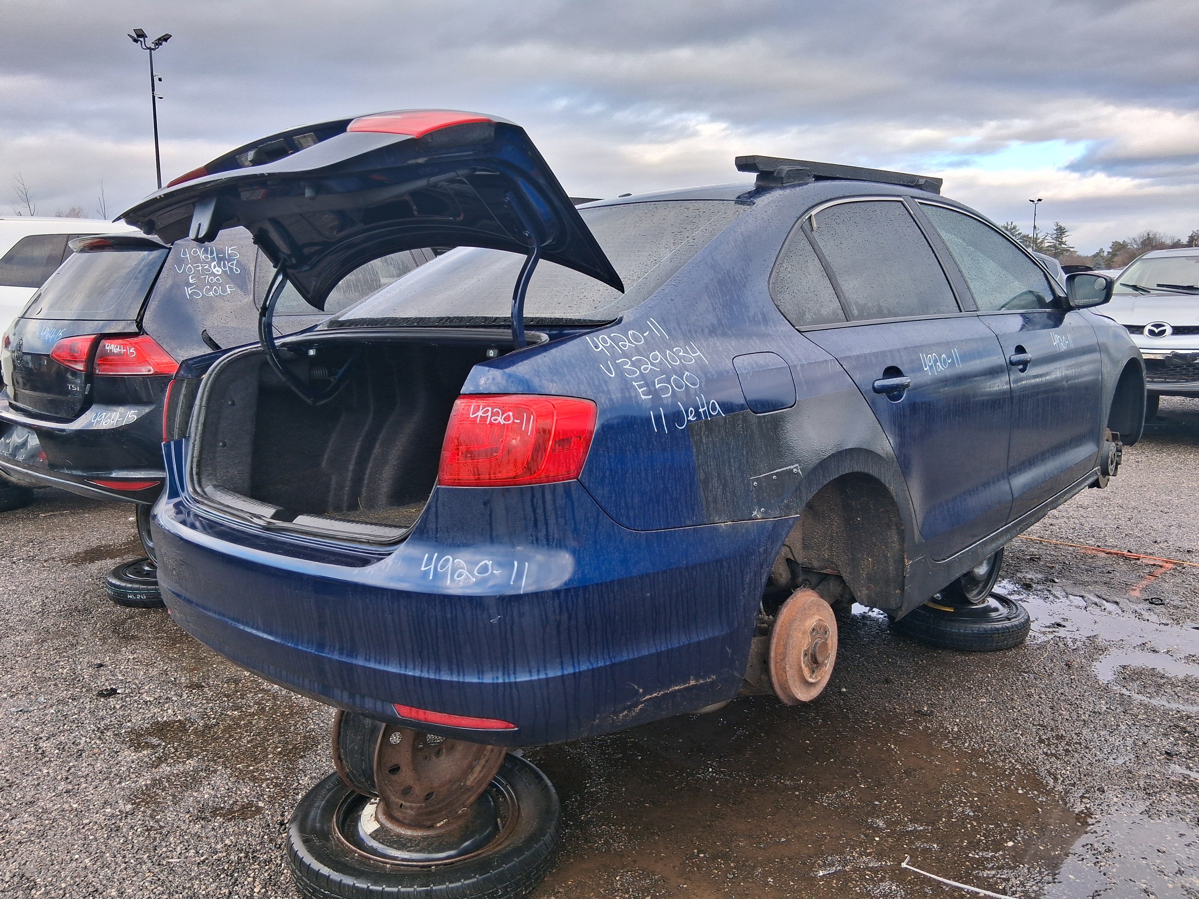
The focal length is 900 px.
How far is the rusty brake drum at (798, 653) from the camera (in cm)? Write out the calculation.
Edge pixels: (803, 588), (803, 702)
Actual span: about 29.1 cm
Span in the image = 702 - 588 = 114 px
Depth = focal length * actual span / span in the image = 900 * 29.1 / 114 = 229.7 cm
